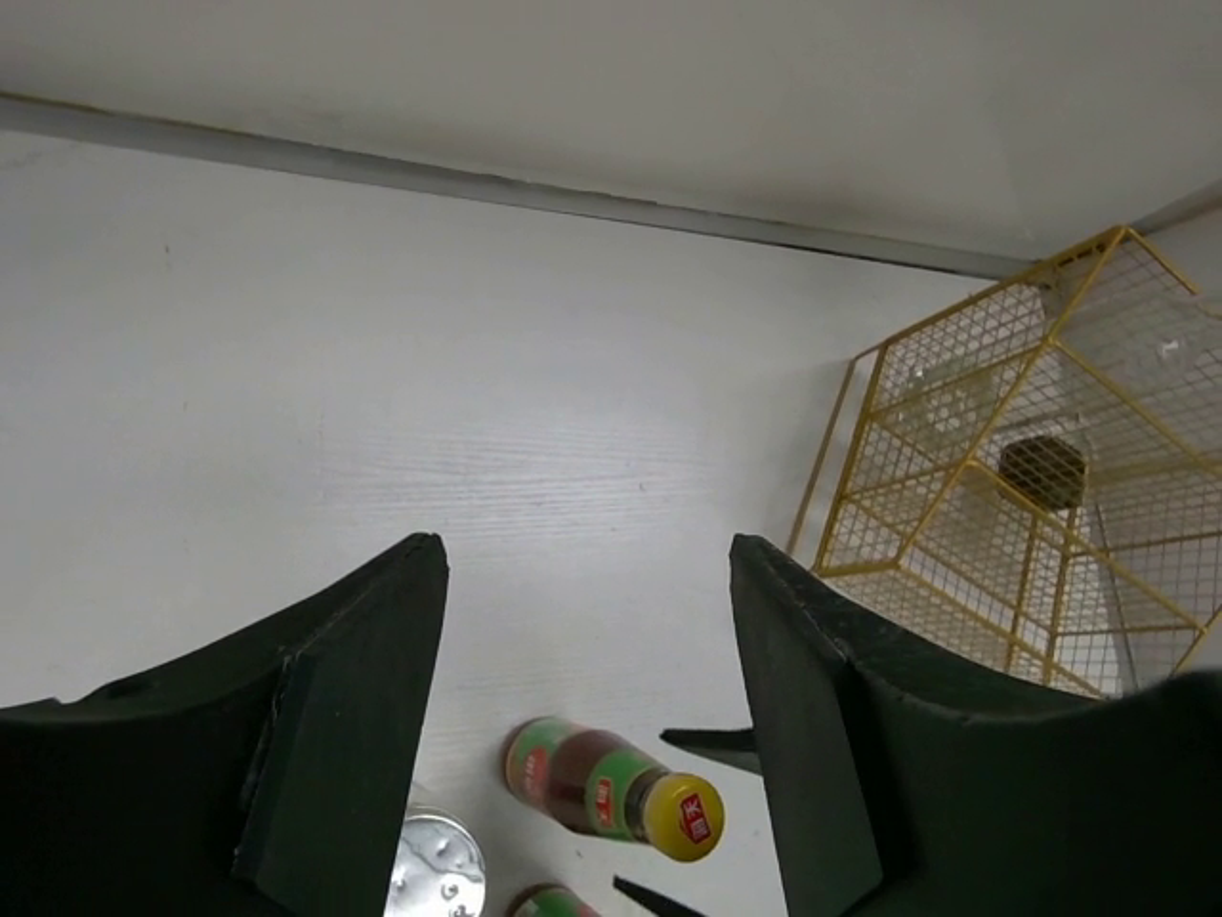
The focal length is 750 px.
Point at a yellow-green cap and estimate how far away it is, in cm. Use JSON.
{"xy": [684, 810], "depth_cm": 30.0}
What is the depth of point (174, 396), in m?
0.421
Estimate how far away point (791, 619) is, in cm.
9.8
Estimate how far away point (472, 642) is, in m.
0.464
